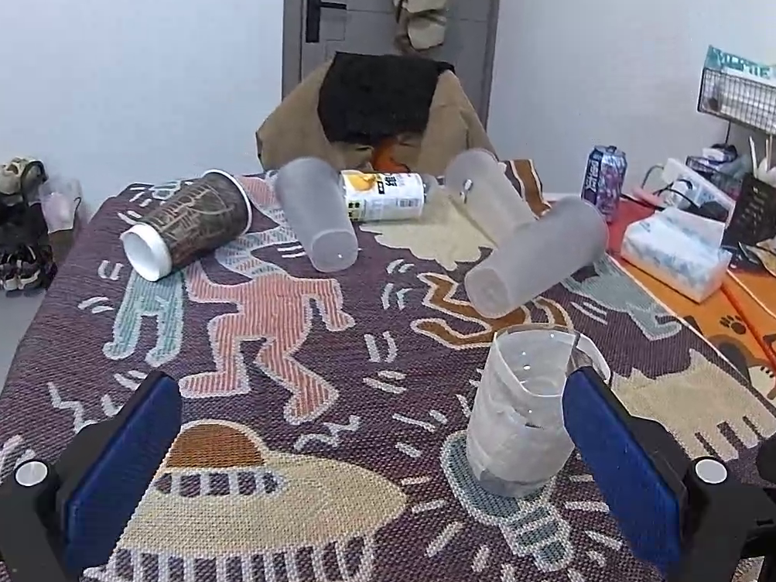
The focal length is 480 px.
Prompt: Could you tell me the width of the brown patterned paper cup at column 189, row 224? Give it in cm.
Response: 7.7 centimeters.

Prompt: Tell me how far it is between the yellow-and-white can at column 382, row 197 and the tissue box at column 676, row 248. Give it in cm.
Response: 39.3 centimeters.

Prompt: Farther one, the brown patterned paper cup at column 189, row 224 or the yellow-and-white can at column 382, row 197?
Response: The yellow-and-white can.

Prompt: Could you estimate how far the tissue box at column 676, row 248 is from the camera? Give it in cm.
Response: 51.9 centimeters.

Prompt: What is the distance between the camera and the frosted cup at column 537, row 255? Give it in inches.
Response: 18.3 inches.

